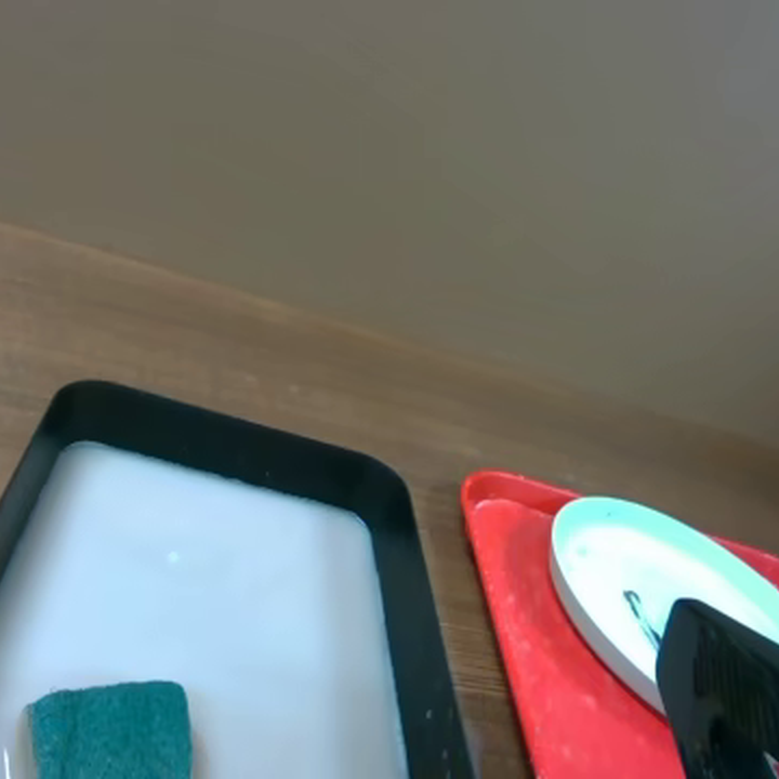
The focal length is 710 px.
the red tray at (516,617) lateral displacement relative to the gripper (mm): right 108
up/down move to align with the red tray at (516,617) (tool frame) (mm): down 200
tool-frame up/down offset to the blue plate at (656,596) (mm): down 232
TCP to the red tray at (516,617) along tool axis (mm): 212
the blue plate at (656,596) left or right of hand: right
